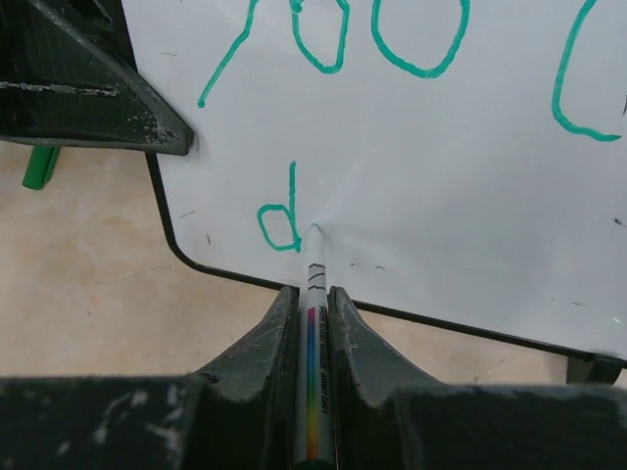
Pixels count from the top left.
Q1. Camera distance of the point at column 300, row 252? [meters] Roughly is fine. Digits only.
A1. 0.22

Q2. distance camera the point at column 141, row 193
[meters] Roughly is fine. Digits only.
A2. 0.29

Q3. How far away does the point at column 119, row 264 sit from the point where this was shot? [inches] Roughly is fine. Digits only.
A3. 11

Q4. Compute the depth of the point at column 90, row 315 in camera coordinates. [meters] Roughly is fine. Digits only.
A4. 0.27

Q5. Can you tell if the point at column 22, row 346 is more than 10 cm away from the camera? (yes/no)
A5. yes

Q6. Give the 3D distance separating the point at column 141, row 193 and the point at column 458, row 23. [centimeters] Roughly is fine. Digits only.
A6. 23

